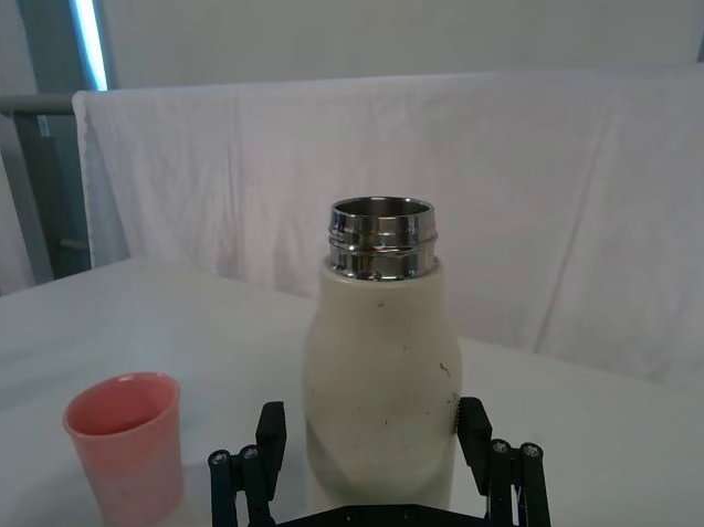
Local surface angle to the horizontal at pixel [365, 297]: 83 deg
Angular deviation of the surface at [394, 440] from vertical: 3 deg
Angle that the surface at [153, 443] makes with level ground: 82 deg
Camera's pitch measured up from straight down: 71 deg
